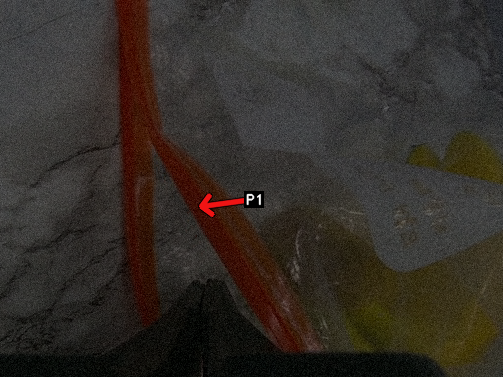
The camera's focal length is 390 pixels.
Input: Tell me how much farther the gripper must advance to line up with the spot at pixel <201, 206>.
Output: 0.009 metres.
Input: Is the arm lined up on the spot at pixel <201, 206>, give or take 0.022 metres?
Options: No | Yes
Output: No
